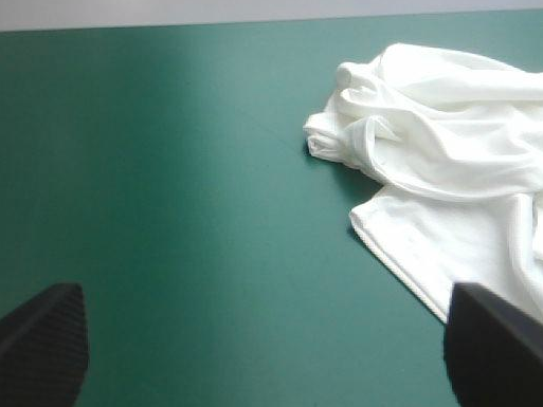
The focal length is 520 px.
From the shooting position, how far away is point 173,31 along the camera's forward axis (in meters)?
0.65

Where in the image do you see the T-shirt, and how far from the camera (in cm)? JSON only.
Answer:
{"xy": [481, 165], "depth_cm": 41.2}

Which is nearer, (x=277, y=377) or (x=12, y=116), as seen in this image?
(x=277, y=377)

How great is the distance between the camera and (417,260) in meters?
0.38

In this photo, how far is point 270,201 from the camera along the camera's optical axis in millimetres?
427

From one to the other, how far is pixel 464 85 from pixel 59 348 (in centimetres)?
45.9

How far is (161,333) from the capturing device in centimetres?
33.8

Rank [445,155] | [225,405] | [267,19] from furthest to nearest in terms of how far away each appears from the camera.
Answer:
[267,19]
[445,155]
[225,405]

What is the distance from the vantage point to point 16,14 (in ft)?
2.22

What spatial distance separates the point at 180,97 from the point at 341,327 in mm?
303

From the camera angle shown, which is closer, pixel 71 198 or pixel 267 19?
pixel 71 198

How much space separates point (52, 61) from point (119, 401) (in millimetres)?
420

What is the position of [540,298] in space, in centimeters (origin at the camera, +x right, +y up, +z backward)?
(17.7, -6.3, -35.4)

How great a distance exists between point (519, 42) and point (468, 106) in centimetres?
21.1

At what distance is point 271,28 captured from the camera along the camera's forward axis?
25.76 inches

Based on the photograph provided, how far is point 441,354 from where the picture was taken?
13.15 inches

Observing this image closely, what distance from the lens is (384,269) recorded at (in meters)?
0.38

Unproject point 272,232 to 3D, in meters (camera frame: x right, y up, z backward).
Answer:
(0.001, -0.022, -0.403)
